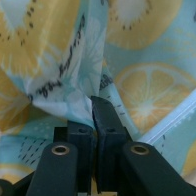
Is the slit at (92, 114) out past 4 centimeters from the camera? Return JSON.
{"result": true}
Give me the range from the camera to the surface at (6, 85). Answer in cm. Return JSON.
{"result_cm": 8.8}
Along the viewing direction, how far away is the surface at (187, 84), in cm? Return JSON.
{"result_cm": 11.6}
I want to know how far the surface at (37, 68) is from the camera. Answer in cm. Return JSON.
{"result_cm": 7.9}
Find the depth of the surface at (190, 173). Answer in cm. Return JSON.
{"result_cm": 10.2}
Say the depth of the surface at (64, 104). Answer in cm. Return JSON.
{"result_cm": 8.8}
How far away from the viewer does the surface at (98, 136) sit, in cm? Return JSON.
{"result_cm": 8.2}
